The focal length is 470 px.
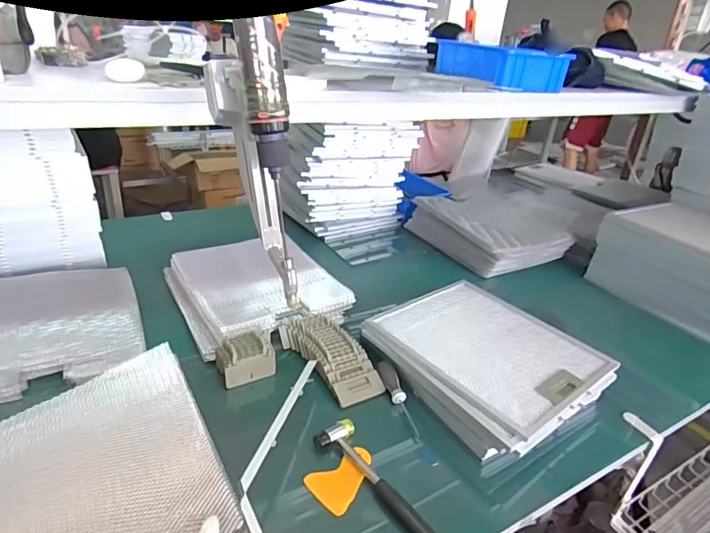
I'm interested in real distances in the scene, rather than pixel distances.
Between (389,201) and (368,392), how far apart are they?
0.700 m

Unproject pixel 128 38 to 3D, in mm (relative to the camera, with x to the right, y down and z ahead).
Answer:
(-366, -368, 764)

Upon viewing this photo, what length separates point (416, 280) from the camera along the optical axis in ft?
4.072

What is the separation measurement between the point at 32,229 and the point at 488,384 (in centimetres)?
93.3

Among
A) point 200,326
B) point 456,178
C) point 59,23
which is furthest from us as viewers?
point 456,178

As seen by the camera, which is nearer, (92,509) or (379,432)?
(92,509)

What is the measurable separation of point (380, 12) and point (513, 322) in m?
0.768

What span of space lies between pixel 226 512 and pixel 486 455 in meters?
0.363

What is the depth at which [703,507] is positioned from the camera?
82.9 cm

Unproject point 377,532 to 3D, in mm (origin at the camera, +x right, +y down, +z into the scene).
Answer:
(29, 346, 614)

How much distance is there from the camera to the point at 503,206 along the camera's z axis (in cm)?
151.4

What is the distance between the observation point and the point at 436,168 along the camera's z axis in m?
2.003

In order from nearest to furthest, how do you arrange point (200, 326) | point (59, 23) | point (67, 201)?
point (59, 23) → point (200, 326) → point (67, 201)

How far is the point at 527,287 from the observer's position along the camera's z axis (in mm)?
1327

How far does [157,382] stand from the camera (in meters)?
0.655

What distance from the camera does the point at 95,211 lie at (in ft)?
3.326

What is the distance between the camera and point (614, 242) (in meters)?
1.154

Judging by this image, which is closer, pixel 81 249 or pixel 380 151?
pixel 81 249

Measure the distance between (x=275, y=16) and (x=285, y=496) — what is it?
0.595m

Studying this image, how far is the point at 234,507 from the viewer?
0.499m

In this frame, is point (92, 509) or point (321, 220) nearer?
point (92, 509)

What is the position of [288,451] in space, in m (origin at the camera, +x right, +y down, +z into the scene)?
(-0.107, 0.295, 0.752)

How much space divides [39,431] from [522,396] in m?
0.670
